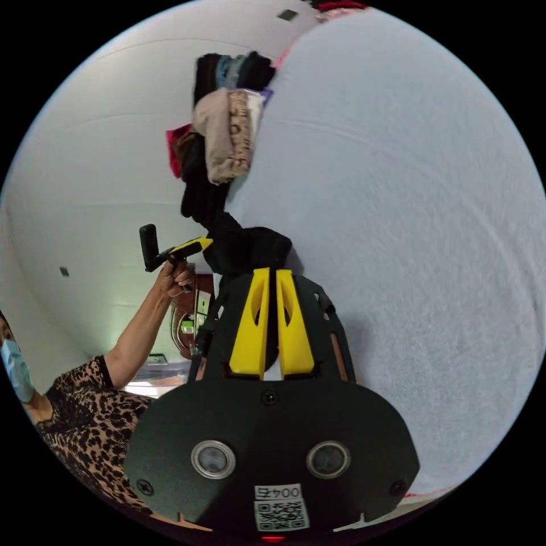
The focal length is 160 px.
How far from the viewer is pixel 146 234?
0.262m

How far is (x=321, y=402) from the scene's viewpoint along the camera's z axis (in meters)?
0.043

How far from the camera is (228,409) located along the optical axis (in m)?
0.041

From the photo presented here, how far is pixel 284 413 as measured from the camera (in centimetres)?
4.0

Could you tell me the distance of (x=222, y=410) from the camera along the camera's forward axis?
0.040 metres

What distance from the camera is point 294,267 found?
0.198 metres

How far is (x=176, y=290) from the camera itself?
33.4 cm

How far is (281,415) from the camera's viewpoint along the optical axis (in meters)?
0.040
